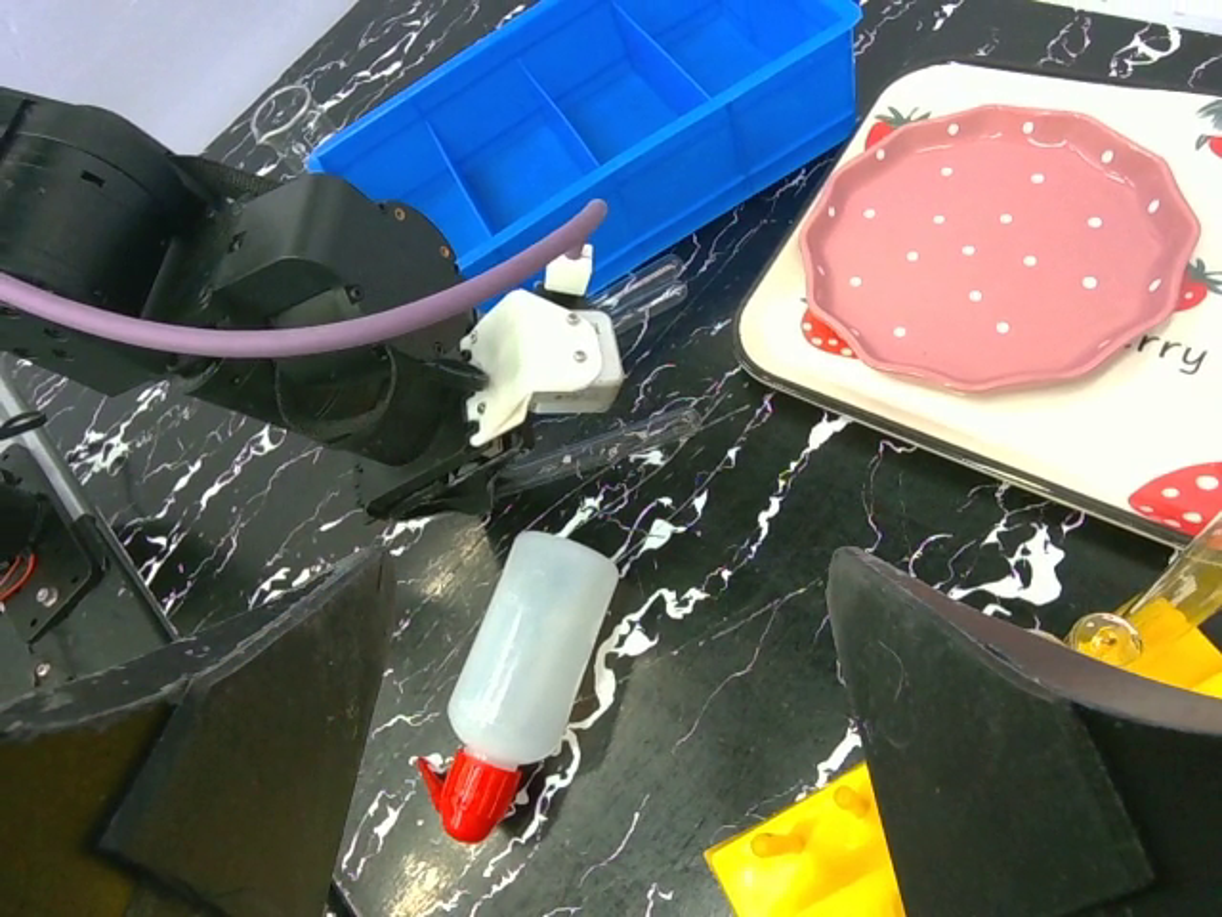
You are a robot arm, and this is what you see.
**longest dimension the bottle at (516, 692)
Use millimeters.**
About 148 millimeters, I think.

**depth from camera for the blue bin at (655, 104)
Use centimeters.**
Looks like 57.1 centimeters.

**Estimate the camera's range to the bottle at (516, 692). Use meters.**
Roughly 0.353 meters.

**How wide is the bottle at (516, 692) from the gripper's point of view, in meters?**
Something like 0.056 meters.

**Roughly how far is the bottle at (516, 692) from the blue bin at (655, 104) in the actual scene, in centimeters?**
Just about 44.9 centimeters.

